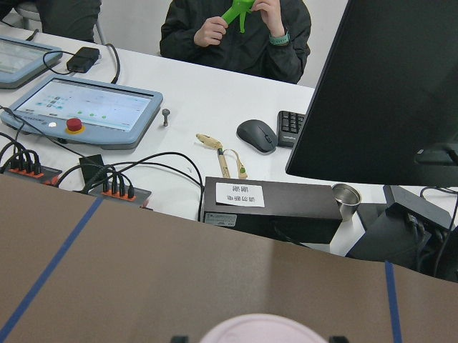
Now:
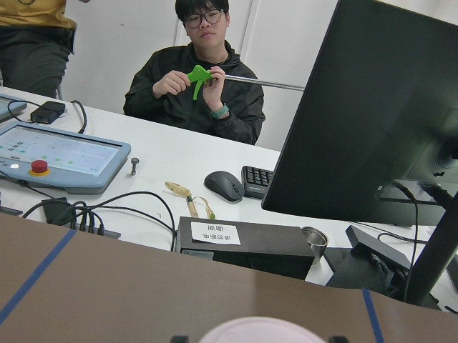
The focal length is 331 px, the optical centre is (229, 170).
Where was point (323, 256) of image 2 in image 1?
[356, 212]
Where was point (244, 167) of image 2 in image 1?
[280, 112]
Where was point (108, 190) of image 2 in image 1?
[140, 144]
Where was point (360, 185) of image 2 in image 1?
[396, 149]
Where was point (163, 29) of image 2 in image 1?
out of view
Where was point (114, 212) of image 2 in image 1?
[146, 168]
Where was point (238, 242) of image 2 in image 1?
[263, 204]
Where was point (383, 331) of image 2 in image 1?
[401, 309]
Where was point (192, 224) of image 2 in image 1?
[217, 184]
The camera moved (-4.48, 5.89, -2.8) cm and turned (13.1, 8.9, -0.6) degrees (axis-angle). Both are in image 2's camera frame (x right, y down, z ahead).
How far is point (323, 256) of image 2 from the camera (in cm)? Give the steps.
In image 1: (356, 212)
Lens distortion: small
Without the rotation = (356, 212) rotated by (-13.1, -8.9, 0.6) degrees = (304, 290)
Shift in y = 290 - 256 = 34 px
Pixels from centre = 290 - 170 = 120 px
Depth = (focal length · move down - pixels from centre · move ahead) / shift = (331 · 5.89 - 120 · (-2.8)) / 34 = (1949.59 - (-336)) / 34 = 2285.59 / 34 = 67.2 cm
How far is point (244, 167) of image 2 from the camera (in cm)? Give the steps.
In image 1: (280, 112)
Lens distortion: small
Without the rotation = (280, 112) rotated by (-13.1, -8.9, 0.6) degrees = (228, 189)
Shift in y = 189 - 167 = 22 px
Pixels from centre = 189 - 170 = 19 px
Depth = (focal length · move down - pixels from centre · move ahead) / shift = (331 · 5.89 - 19 · (-2.8)) / 22 = (1949.59 - (-53.2)) / 22 = 2002.79 / 22 = 91.0 cm
